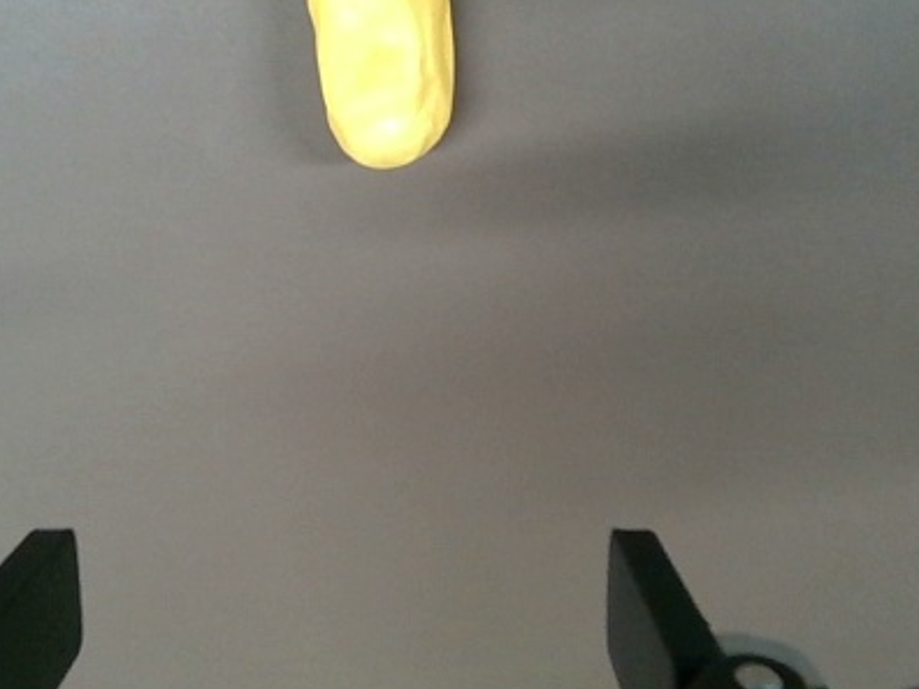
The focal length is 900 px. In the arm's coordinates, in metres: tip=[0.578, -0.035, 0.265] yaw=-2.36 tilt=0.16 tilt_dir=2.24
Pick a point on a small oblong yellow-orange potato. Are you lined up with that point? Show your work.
Small oblong yellow-orange potato: at (377, 1)
Spot straight below the gripper: (389, 241)
Error right in the picture: about 0.000 m
Error up in the picture: about 0.108 m
Picture right, in the arm's axes = (cos(yaw), sin(yaw)) = (cos(-2.36), sin(-2.36)) = (-0.710, -0.704)
Picture up, in the arm's axes = (-sin(yaw), cos(yaw)) = (0.704, -0.710)
Move = error right * picture right + error up * picture up = 0.000 * (-0.710, -0.704) + 0.108 * (0.704, -0.710) = (0.076, -0.077) m
Goal = tip + move = (0.578, -0.035) + (0.076, -0.077) = (0.654, -0.112) m
Length of the move = sqrt(0.076^2 + (-0.077)^2) = 0.108 m
Lined up (within 0.02 m)? 0.108 >= 0.02, so no
